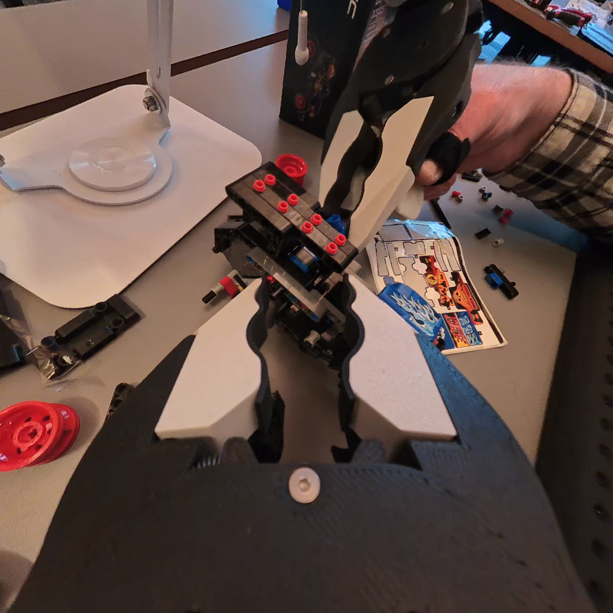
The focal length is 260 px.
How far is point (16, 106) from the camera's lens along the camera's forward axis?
0.231 meters

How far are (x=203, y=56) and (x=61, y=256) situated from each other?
320 mm

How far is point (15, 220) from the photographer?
184 mm

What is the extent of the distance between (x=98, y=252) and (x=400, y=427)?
225 mm

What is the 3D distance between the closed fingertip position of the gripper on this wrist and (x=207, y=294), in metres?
0.086

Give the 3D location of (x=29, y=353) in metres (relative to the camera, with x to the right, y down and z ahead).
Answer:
(-0.160, 0.027, 0.148)

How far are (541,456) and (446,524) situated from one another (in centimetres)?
22.3

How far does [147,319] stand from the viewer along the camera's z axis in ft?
0.584

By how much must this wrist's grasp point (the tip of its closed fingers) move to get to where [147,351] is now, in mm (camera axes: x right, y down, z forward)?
(-104, 45, 18)

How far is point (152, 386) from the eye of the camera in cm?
7.3

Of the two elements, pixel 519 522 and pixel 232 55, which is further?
pixel 232 55

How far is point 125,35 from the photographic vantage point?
0.309 metres

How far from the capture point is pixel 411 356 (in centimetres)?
8.3

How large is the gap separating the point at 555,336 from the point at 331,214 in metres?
0.250

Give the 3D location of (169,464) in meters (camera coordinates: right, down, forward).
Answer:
(-0.030, 0.034, 0.056)

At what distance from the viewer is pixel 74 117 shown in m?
0.234

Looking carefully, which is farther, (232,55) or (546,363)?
(232,55)

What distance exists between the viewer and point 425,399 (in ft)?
0.228

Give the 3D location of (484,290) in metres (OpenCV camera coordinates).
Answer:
(0.177, -0.016, 0.255)

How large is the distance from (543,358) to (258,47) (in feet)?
1.695

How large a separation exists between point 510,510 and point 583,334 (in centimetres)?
28.9

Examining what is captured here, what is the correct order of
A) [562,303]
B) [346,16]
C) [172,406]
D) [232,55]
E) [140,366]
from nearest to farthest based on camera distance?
[172,406]
[140,366]
[346,16]
[562,303]
[232,55]

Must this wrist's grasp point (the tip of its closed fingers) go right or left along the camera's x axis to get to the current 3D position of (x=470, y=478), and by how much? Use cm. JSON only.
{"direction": "right", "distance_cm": 3.4}

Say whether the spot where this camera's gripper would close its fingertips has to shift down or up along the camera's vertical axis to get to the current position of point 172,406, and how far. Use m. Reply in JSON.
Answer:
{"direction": "down", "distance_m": 0.042}

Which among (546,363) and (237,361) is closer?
(237,361)

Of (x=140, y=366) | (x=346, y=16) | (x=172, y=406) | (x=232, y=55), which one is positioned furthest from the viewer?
(x=232, y=55)

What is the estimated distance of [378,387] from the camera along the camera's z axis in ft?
0.240
